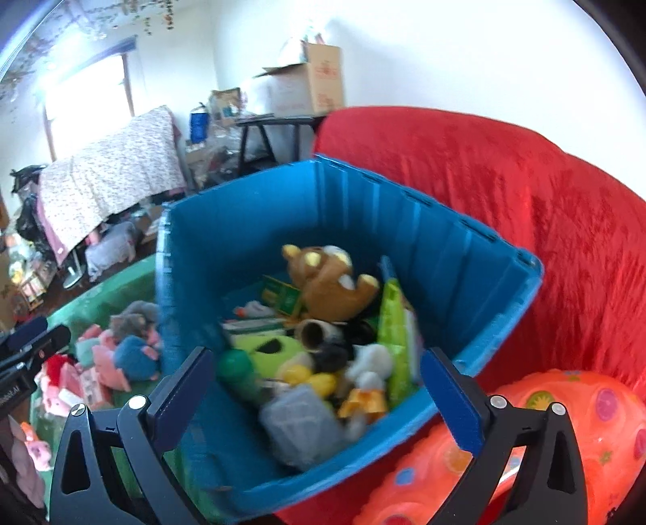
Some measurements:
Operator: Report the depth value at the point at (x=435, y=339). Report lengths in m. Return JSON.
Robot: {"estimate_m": 0.415}
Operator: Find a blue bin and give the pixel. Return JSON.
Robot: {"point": [505, 259]}
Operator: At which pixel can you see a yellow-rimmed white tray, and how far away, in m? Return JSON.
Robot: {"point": null, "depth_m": null}
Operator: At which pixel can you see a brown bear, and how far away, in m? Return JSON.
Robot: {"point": [331, 287], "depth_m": 0.368}
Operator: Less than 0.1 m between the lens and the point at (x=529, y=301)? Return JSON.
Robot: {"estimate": false}
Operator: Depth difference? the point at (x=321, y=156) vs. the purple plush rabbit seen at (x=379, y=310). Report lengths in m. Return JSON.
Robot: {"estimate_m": null}
